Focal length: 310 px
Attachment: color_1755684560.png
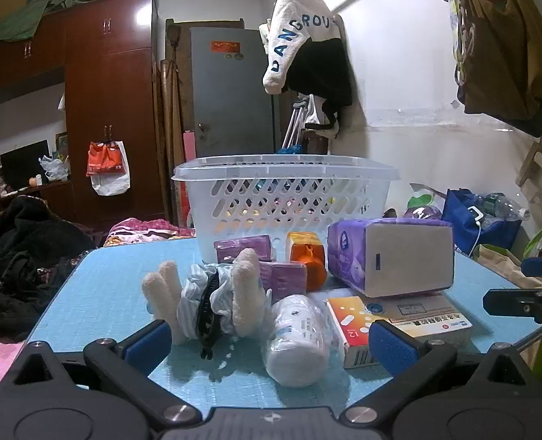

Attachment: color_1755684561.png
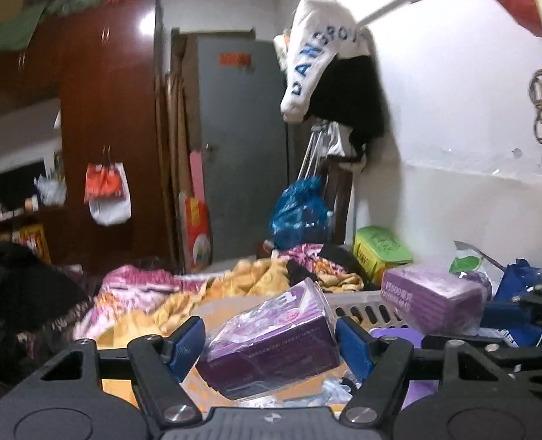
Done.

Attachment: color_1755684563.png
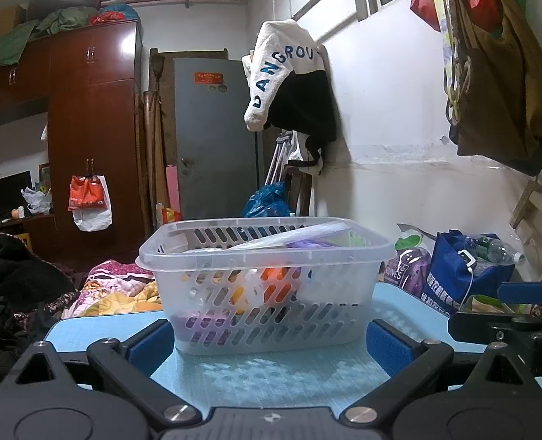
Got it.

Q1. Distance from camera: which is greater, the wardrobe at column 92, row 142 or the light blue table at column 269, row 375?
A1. The wardrobe.

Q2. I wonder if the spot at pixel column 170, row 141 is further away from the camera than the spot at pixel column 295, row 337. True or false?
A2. True.

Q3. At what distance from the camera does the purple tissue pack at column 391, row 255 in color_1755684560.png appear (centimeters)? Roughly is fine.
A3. 24 cm.

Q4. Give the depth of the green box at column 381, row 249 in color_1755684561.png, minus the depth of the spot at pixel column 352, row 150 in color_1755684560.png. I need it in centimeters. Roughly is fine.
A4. -39 cm.

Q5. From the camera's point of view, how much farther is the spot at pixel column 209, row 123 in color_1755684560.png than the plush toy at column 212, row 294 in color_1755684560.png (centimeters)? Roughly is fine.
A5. 241 cm.

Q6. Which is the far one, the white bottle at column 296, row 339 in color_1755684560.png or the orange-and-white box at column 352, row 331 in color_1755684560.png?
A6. The orange-and-white box.

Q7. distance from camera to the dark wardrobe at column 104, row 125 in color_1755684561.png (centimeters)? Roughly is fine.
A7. 192 cm.

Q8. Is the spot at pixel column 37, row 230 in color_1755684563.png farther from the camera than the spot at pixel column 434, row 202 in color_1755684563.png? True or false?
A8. True.

